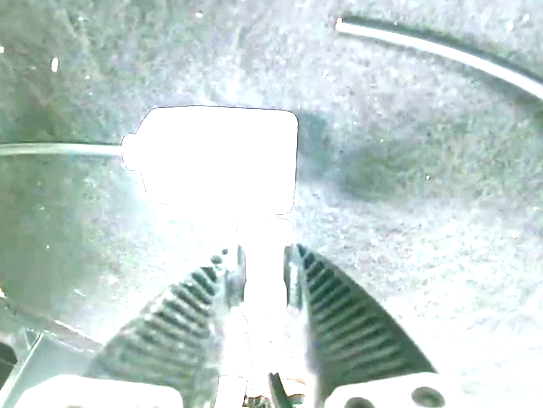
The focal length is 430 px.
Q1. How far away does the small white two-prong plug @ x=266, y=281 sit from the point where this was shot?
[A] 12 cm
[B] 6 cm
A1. A

